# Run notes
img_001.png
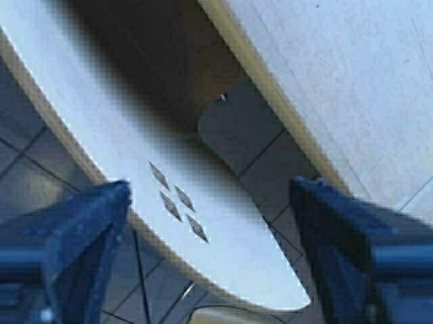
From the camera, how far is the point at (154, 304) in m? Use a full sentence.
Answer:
As far as I can tell, the point at (154, 304) is 1.5 m from the camera.
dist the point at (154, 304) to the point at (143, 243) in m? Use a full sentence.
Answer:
The point at (154, 304) and the point at (143, 243) sit about 0.3 m from each other.
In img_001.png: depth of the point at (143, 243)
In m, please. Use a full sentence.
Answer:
From the lens, the point at (143, 243) is about 1.4 m away.
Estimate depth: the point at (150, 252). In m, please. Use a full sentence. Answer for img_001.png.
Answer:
The distance between the lens and the point at (150, 252) is 1.4 m.
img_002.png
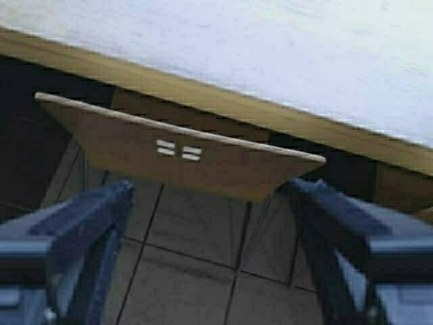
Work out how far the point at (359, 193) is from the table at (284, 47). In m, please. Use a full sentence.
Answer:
A straight line from the point at (359, 193) to the table at (284, 47) would be 0.8 m long.
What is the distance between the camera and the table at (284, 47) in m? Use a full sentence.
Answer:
The table at (284, 47) appears at a camera distance of 0.7 m.
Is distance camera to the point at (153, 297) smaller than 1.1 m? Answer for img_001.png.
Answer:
No
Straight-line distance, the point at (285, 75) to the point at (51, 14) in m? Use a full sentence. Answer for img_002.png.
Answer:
As the crow flies, the point at (285, 75) to the point at (51, 14) is 0.4 m.
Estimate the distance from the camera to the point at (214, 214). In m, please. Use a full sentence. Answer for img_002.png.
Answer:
In camera coordinates, the point at (214, 214) has a depth of 1.3 m.
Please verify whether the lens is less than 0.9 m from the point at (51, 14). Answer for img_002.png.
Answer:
Yes
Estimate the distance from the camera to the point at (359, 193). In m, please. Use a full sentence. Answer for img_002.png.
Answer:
Along the camera's viewing axis, the point at (359, 193) is 1.4 m out.
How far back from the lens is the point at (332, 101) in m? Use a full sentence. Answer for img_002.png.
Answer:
The camera is separated from the point at (332, 101) by 0.6 m.
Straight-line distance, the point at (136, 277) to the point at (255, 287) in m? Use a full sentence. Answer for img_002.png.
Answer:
The 3D distance between the point at (136, 277) and the point at (255, 287) comes to 0.3 m.
